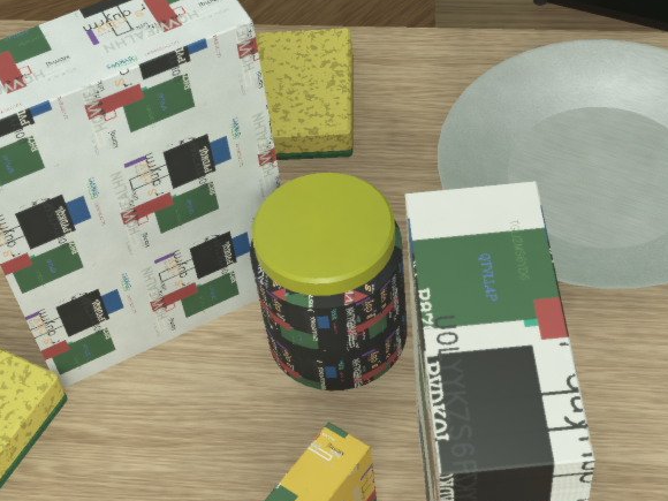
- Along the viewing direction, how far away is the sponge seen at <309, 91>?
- 89.5 cm
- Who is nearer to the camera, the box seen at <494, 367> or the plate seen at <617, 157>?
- The box
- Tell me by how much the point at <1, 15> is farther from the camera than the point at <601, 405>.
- 95.9 cm
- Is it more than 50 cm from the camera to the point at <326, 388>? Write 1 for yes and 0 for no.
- 1
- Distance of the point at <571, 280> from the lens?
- 77.8 cm
